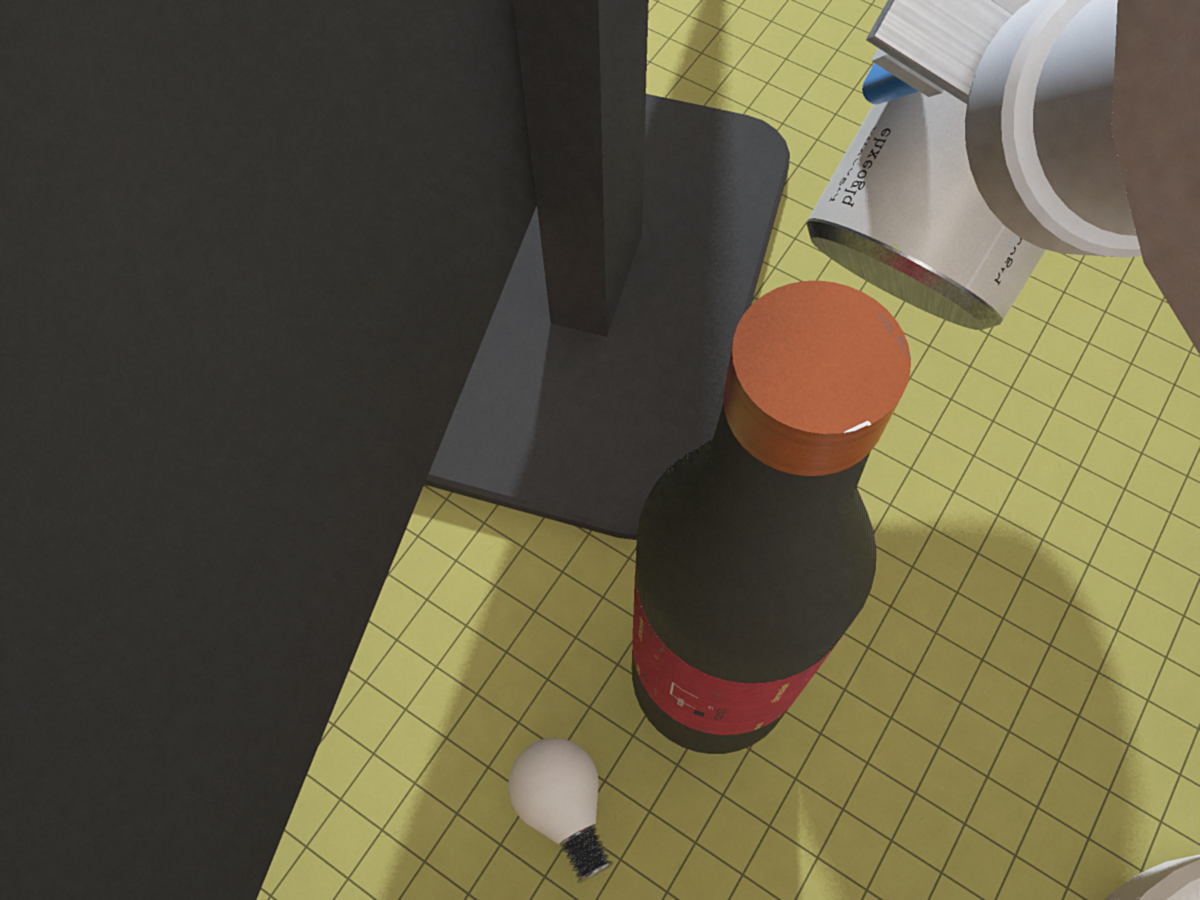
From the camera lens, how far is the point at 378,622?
0.393 metres

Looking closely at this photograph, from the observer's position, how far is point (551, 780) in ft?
1.106

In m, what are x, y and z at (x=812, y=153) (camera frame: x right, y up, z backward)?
(0.101, 0.141, -0.486)

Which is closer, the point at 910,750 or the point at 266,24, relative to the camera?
the point at 266,24

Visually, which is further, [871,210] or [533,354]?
[533,354]

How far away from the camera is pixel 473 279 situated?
1.054 ft

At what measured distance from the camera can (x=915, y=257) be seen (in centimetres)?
31.7

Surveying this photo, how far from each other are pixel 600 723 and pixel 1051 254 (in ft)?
0.945

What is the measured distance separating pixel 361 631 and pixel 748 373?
17.5cm

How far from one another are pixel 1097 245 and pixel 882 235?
0.071 m

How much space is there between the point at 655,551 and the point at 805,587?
0.126ft

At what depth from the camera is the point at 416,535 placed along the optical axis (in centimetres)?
40.8

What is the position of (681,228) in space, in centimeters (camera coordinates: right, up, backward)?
(3.6, 9.9, -45.7)

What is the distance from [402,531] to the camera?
1.039 feet

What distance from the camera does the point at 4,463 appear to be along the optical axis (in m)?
0.139

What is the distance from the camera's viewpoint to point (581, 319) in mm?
427

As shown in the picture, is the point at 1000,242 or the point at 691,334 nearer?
the point at 1000,242
